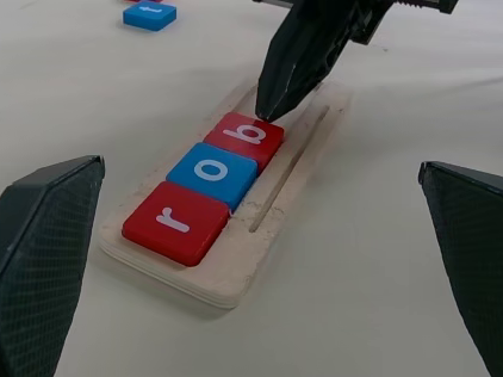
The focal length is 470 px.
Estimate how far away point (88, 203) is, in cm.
9.2
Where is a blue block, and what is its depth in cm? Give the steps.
Position in the image: (218, 173)
Endpoints: (183, 158), (249, 188)
Size in the image = sqrt((249 - 183)^2 + (188 - 158)^2) = 72 px
Actual size ≈ 3.1 cm
Distance = focal length * actual size / size in the image = 470 * 3.1 / 72 = 20.2 cm
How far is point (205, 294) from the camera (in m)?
0.15
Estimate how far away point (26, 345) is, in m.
0.07
